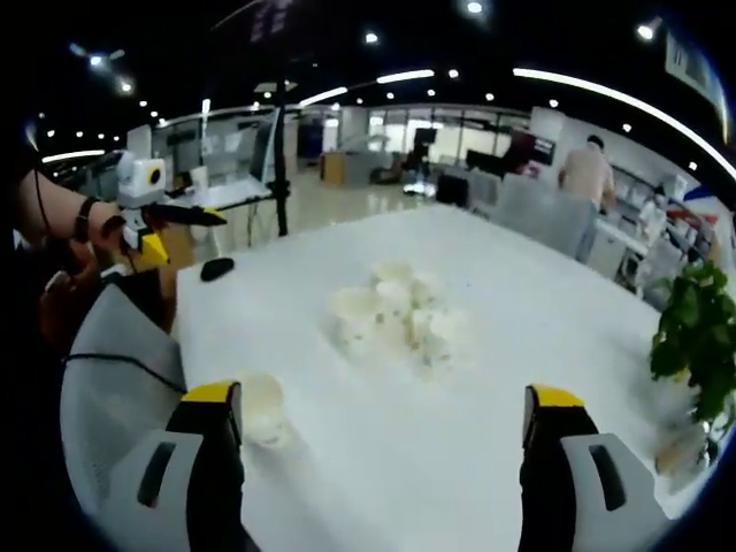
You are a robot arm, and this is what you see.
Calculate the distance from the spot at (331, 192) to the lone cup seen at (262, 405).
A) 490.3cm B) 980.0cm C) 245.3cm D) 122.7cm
A)
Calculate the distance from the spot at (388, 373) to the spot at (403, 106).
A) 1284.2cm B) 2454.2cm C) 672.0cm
C)
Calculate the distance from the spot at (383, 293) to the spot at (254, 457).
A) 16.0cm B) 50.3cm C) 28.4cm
C)
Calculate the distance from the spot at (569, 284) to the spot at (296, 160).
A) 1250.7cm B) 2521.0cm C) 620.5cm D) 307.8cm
C)
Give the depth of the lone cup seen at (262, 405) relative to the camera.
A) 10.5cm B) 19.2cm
B)
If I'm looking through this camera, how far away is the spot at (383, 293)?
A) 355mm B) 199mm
A)
